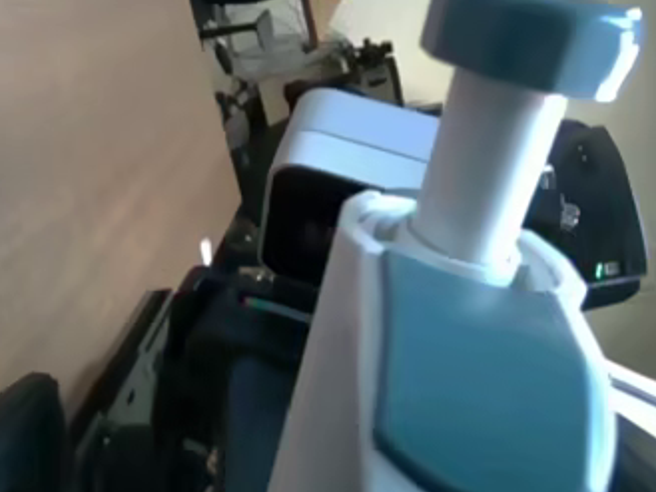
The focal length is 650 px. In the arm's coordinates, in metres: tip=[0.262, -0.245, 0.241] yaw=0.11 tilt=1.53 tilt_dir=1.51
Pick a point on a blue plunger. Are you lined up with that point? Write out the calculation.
Blue plunger: pixel (527, 32)
Where the gripper would land if lowered vertically: left of the picture
Offset right in the picture ≈ -0.058 m, ignoring height (the point only appears right of the landing spot because of the viewpoint)
Offset up in the picture ≈ -0.010 m
Picture right, in the arm's axes = (cos(yaw), sin(yaw)) = (cos(0.11), sin(0.11)) = (0.994, 0.110)
Picture up, in the arm's axes = (-sin(yaw), cos(yaw)) = (-0.110, 0.994)
Move = offset right × picture right + offset up × picture up = -0.058 × (0.994, 0.110) + (-0.010) × (-0.110, 0.994) = (-0.057, -0.016) m
Target = tip + move = (0.262, -0.245) + (-0.057, -0.016) = (0.205, -0.261) m
Distance to move = √((-0.057)² + (-0.016)²) = 0.059 m
Lined up (within 0.02 m)? 0.059 ≥ 0.02, so no
